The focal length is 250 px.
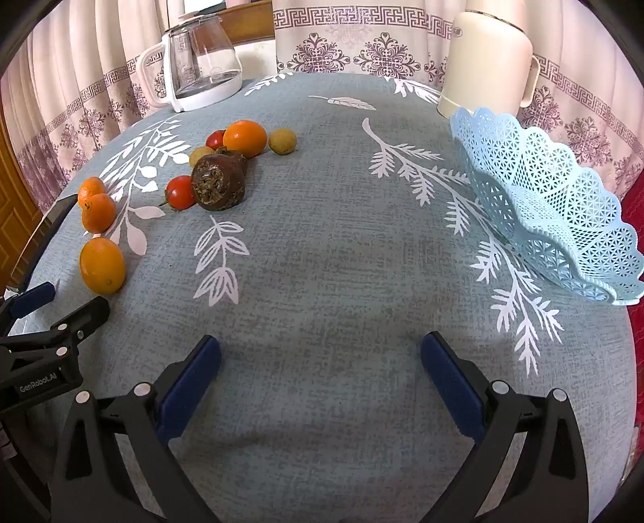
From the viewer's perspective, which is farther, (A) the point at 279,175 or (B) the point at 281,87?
(B) the point at 281,87

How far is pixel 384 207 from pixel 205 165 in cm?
12.7

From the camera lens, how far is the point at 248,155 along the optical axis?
0.658 ft

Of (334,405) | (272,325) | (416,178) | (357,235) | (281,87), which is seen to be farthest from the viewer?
(281,87)

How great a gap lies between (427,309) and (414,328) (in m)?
0.013

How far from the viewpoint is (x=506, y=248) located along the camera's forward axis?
137 mm

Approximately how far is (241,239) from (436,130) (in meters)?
0.251

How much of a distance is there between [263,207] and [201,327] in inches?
3.55

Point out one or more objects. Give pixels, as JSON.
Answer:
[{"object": "light blue lattice basket", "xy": [556, 209]}]

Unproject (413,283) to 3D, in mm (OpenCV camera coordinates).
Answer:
(49, 10, 124)

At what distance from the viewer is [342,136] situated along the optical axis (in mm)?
220

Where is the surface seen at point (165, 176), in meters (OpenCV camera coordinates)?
(-0.156, -0.090, 0.204)

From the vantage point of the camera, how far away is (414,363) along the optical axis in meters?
0.100

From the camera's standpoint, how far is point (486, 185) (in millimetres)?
103

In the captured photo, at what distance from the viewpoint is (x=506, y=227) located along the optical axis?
0.358 feet

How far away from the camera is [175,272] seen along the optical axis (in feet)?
0.444

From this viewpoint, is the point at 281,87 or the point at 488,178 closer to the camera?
the point at 488,178

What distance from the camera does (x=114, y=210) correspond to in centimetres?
17.2
